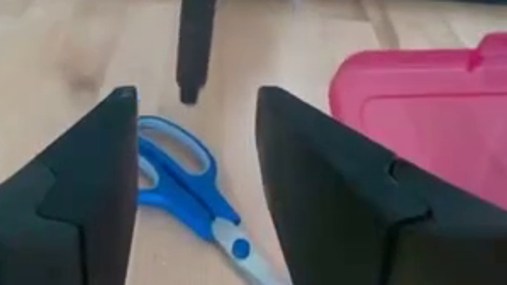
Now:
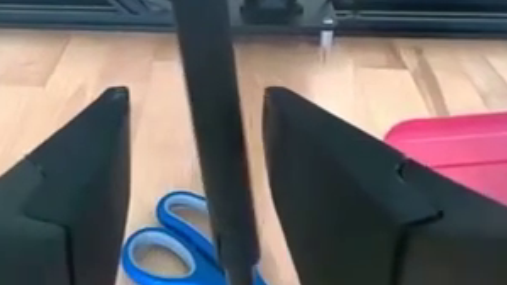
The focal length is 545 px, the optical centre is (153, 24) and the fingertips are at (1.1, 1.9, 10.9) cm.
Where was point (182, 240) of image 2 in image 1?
[147, 157]
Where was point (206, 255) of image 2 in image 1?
[170, 171]
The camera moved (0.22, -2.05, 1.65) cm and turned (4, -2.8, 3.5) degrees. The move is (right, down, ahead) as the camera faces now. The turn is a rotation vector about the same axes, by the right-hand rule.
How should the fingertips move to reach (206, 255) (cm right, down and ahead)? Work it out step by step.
In image 1: (170, 171)
Lens distortion: small
With the camera's turn undone = (170, 171) rotated by (-4, 2.8, -3.5) degrees = (208, 211)
Disparity in y = 211 - 255 = -44 px
Pixels from centre = 211 - 24 = 187 px
Depth = (focal length × move down - pixels from centre × move ahead) / disparity = (545 × (-2.05) - 187 × 1.65) / (-44) = (-1117.25 - 308.55) / (-44) = -1425.8 / (-44) = 32.4 cm
Right of the camera = (x - centre x) × depth / focal length = (206 - 153) × 32.4 / 545 = 3.2 cm
Down from the camera = (y - centre y) × depth / focal length = (255 - 24) × 32.4 / 545 = 13.7 cm
Offset = (right, down, depth) - fingertips = (3.2, 13.7, 32.4) - (1.1, 1.9, 10.9) = (2.1, 11.8, 21.5) cm
Between the fingers? no
